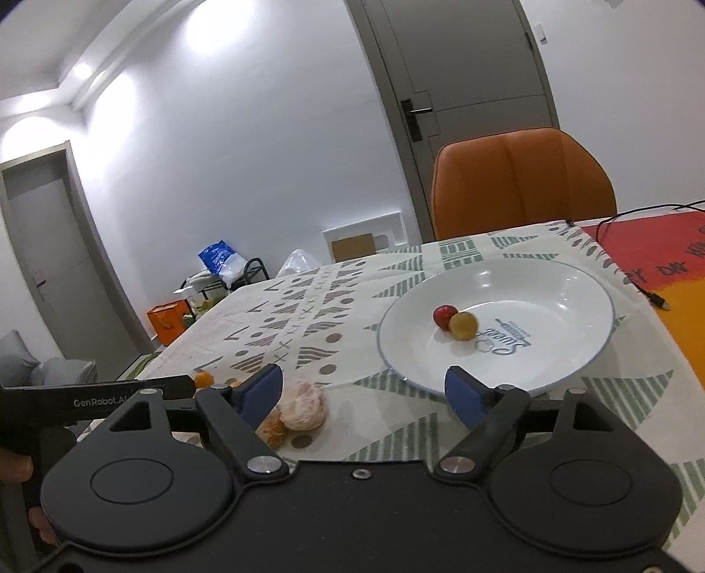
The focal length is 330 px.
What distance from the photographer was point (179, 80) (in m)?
1.579

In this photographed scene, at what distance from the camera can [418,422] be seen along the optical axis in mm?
226

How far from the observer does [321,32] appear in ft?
4.437

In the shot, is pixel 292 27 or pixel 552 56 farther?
pixel 292 27

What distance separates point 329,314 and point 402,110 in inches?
56.95

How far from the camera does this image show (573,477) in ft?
0.149

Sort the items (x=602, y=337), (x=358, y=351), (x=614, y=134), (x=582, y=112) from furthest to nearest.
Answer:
(x=582, y=112) > (x=614, y=134) > (x=358, y=351) > (x=602, y=337)

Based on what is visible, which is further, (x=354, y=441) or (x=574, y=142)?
(x=574, y=142)

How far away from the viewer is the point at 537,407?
80 millimetres

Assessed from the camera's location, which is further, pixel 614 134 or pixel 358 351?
pixel 614 134

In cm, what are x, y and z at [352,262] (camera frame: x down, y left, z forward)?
(-5.1, 1.6, 59.7)

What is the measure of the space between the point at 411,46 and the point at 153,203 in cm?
201.7

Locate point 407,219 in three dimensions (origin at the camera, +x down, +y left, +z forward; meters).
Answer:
(-0.386, -0.246, 1.745)

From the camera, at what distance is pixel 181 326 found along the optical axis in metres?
2.270

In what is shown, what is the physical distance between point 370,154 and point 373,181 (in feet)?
0.500

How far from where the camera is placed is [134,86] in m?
1.623

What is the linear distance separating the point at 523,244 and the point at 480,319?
19.8cm

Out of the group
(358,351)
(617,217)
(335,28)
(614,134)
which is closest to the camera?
(358,351)

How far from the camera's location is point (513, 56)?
4.011ft

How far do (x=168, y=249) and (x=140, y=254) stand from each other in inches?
14.54

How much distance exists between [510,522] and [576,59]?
5.067ft

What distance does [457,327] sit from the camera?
28.6 centimetres

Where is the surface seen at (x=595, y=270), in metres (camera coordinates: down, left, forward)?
(-0.023, -0.261, 0.301)
